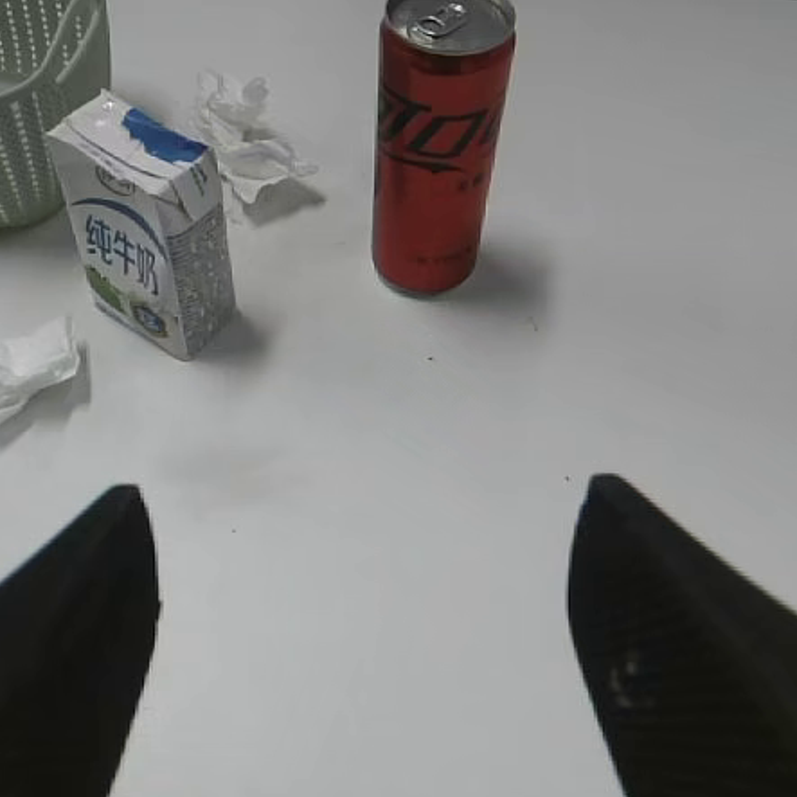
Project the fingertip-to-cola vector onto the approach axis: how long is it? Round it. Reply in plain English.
Measured along the approach axis, the fingertips are short of the cola by 0.28 m.

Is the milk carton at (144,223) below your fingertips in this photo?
No.

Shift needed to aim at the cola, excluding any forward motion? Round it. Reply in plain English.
To line the gripper up with the cola, it should move 0.04 m to the right and 0.01 m up.

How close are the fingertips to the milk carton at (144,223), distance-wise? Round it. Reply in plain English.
The milk carton lies roughly 0.28 m from the fingertips.

